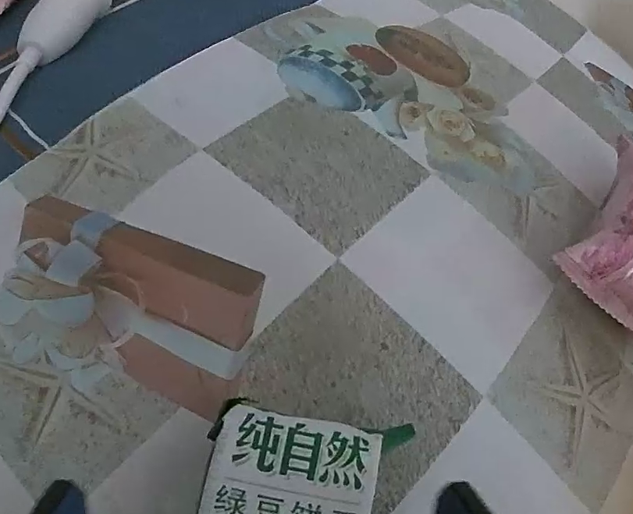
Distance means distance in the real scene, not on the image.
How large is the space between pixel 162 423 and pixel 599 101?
0.305 meters

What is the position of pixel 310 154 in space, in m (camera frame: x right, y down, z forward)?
(-0.002, -0.040, 0.185)

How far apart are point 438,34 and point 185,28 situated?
0.450 ft

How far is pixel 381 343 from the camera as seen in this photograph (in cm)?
15.0

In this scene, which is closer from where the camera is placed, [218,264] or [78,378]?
[78,378]

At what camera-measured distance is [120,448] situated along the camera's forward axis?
12.0cm

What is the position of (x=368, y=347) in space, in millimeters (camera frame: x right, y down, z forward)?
(16, 28, 149)

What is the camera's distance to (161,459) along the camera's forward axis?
0.398ft

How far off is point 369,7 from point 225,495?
26.0cm

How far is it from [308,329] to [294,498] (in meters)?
0.058

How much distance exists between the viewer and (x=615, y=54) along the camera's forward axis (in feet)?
0.992

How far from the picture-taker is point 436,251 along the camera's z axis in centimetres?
17.2

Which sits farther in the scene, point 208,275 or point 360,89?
point 360,89

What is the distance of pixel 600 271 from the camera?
6.13 inches

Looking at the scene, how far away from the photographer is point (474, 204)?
0.188 m

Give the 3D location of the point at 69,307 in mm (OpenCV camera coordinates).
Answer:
(-79, 14, 139)

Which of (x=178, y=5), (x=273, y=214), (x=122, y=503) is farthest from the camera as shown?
(x=178, y=5)

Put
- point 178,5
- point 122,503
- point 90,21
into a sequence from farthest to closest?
1. point 178,5
2. point 90,21
3. point 122,503

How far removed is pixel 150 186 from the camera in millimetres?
166

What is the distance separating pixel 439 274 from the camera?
0.168 m

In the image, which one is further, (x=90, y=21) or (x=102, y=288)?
(x=90, y=21)

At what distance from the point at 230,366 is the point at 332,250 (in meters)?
0.053

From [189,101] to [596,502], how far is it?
0.223m
